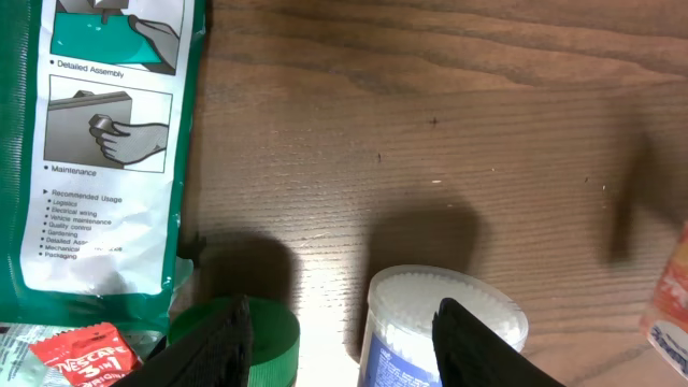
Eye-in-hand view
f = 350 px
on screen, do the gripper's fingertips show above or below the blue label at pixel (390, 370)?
In the picture, the gripper's fingertips are above the blue label at pixel (390, 370).
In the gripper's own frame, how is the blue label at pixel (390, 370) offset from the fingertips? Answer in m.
Shift 0.021 m to the right, 0.073 m down and 0.038 m forward.
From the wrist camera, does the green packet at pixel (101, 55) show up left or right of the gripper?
Left for the green packet at pixel (101, 55).
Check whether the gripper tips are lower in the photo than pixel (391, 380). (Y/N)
N.
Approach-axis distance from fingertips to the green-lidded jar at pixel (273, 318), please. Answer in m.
0.068 m more.
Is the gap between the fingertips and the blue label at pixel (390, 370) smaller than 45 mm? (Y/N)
N.
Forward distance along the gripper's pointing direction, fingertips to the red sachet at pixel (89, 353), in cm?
4.1 cm or so.
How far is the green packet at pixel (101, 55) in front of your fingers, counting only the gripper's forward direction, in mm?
Around 99 mm forward.
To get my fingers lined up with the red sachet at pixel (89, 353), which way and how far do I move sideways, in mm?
Should be 119 mm to the left.
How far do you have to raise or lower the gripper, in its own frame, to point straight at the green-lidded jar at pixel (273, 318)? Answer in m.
The gripper should go 0.071 m down.
